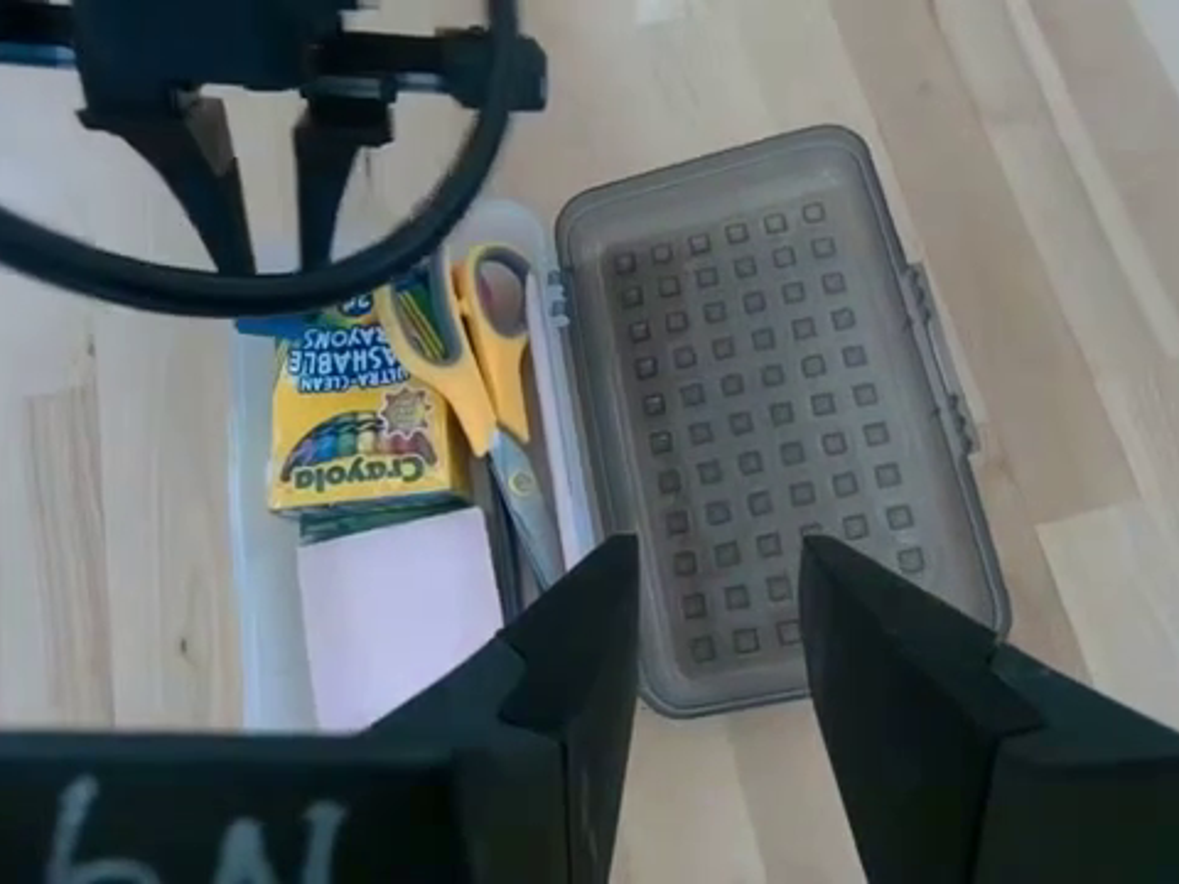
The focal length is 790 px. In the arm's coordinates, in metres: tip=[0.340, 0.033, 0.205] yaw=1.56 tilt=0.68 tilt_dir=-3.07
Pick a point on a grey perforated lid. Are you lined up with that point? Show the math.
Grey perforated lid: pixel (774, 428)
Spot straight below the gripper: (709, 652)
Offset right in the picture ≈ 0.029 m
Offset up in the picture ≈ 0.088 m
Picture right, in the arm's axes = (cos(yaw), sin(yaw)) = (cos(1.56), sin(1.56)) = (0.011, 1.000)
Picture up, in the arm's axes = (-sin(yaw), cos(yaw)) = (-1.000, 0.011)
Move = offset right * picture right + offset up * picture up = 0.029 * (0.011, 1.000) + 0.088 * (-1.000, 0.011) = (-0.088, 0.030) m
New position = tip + move = (0.340, 0.033) + (-0.088, 0.030) = (0.252, 0.063) m
Distance to move = sqrt((-0.088)^2 + 0.030^2) = 0.093 m
Lined up (within 0.02 m)? 0.093 >= 0.02, so no
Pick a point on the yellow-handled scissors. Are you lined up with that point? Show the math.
Yellow-handled scissors: pixel (463, 342)
Spot straight below the gripper: (709, 652)
Offset right in the picture ≈ -0.091 m
Offset up in the picture ≈ 0.113 m
Picture right, in the arm's axes = (cos(yaw), sin(yaw)) = (cos(1.56), sin(1.56)) = (0.011, 1.000)
Picture up, in the arm's axes = (-sin(yaw), cos(yaw)) = (-1.000, 0.011)
Move = offset right * picture right + offset up * picture up = -0.091 * (0.011, 1.000) + 0.113 * (-1.000, 0.011) = (-0.114, -0.090) m
New position = tip + move = (0.340, 0.033) + (-0.114, -0.090) = (0.226, -0.057) m
Distance to move = sqrt((-0.114)^2 + (-0.090)^2) = 0.145 m
Lined up (within 0.02 m)? 0.145 >= 0.02, so no
